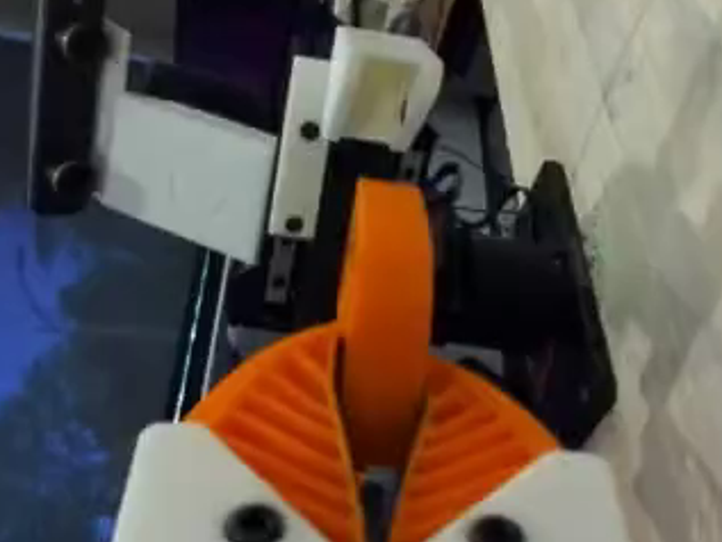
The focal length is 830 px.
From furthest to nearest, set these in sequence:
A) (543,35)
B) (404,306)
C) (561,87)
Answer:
(543,35)
(561,87)
(404,306)

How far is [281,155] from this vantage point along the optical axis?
0.339 meters

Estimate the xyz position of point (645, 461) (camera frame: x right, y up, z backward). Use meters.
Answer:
(0.135, -0.090, -0.394)

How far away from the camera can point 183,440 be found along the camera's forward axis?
0.157 metres

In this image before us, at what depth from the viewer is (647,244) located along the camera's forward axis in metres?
0.431

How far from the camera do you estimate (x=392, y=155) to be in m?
0.335

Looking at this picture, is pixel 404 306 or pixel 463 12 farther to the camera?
pixel 463 12

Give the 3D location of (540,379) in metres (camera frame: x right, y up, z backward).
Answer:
(0.110, -0.067, -0.511)

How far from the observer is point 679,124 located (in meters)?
0.417

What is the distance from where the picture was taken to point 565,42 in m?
0.602

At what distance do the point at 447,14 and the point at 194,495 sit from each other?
1.388 meters

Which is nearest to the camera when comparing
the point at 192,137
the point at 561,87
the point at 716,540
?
the point at 716,540

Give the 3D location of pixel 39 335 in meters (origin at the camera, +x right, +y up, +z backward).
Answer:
(-0.980, -0.199, -2.520)

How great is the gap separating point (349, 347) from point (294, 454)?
2.8 centimetres

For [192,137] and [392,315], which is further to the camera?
[192,137]

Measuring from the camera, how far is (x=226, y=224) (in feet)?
1.235

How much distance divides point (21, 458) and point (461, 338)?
6.854 feet

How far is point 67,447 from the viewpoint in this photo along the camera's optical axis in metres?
2.339

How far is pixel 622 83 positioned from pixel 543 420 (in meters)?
0.204

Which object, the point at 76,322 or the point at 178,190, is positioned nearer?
the point at 178,190

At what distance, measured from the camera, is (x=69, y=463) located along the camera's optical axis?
90.96 inches

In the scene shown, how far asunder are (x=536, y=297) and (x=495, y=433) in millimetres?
333

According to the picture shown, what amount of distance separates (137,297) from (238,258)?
2424 millimetres
